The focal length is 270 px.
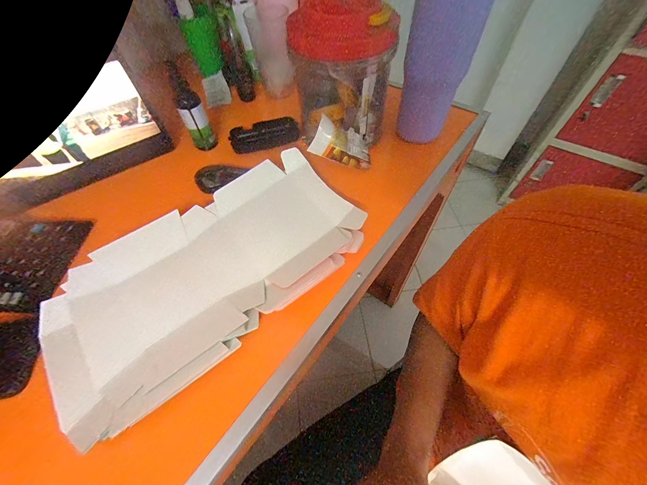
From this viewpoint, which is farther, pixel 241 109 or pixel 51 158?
pixel 241 109

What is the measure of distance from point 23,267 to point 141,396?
0.237 metres

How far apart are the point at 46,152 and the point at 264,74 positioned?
36.1 centimetres

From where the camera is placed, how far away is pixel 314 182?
36.9cm

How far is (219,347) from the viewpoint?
0.263 meters

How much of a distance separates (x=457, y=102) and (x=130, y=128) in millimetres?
550

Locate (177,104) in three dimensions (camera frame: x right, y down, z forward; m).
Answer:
(-0.212, -0.202, 0.397)

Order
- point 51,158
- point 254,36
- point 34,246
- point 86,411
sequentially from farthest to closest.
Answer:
point 254,36, point 51,158, point 34,246, point 86,411

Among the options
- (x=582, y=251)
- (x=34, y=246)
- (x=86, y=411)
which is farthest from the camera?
(x=34, y=246)

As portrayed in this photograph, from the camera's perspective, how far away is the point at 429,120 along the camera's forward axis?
556 mm

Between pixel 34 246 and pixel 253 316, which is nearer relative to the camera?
pixel 253 316

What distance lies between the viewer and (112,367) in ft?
0.867

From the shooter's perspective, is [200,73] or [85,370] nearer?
[85,370]

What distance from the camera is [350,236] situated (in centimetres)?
32.3

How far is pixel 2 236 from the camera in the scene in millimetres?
351

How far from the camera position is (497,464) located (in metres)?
0.292

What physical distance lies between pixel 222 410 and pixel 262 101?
1.736 ft

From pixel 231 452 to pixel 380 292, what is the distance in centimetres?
98.0

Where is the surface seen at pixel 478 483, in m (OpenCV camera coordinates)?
(0.167, 0.260, 0.294)

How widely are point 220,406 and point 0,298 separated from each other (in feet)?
0.889

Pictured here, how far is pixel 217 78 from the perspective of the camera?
0.550 meters

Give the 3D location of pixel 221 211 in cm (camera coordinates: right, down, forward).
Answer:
(-13.5, -4.1, 36.1)

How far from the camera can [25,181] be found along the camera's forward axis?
0.377m
